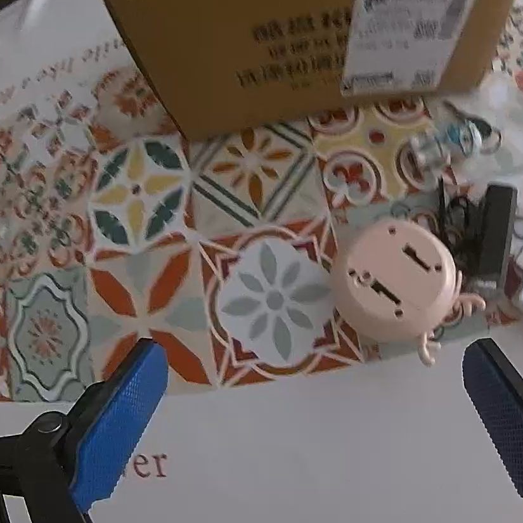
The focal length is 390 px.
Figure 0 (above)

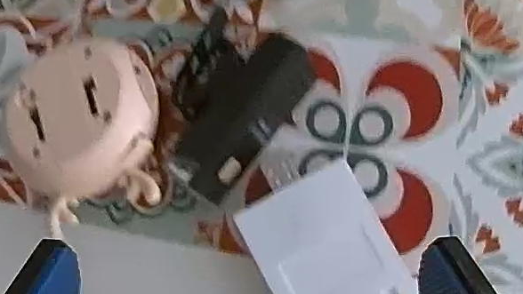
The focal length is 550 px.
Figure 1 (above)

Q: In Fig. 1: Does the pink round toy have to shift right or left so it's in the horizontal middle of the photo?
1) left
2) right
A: 2)
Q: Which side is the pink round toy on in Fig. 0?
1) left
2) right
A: 2)
